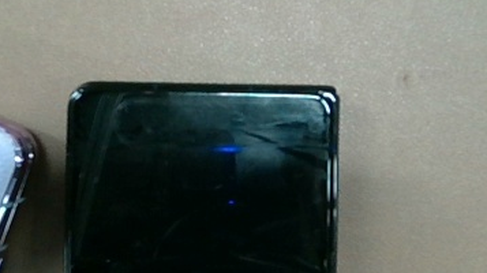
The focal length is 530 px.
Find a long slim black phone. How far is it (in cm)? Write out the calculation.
Pixel: (202, 186)
Edge pixels: (66, 261), (334, 261)
Apparent size = 334 - 66 = 268 px
True size ≈ 6.7 cm
Distance = focal length × true size / apparent size = 530 × 6.7 / 268 = 13.2 cm
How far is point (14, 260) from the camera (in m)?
0.15
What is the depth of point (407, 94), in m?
0.15
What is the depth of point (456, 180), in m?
0.15
